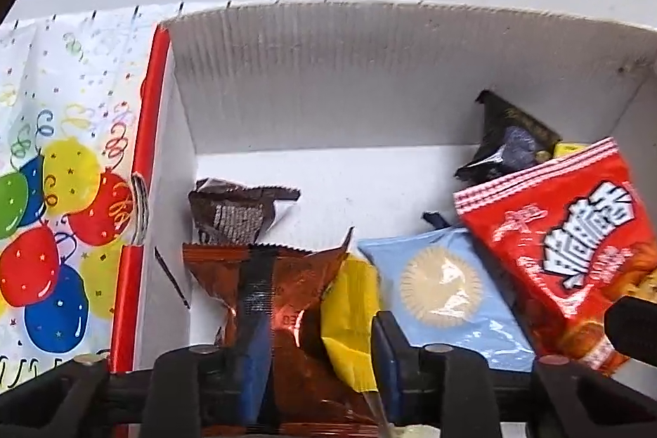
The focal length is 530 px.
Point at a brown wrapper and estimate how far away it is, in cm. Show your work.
Location: (277, 283)
Edge pixels: (266, 245), (294, 435)
Span in the image = sqrt((294 - 266)^2 + (435 - 245)^2) = 192 px
Physical span ≈ 8.7 cm
Distance = focal length * physical span / span in the image = 530 * 8.7 / 192 = 24.0 cm
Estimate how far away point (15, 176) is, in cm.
31.3
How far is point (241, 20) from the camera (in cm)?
24.1
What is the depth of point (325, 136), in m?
0.316
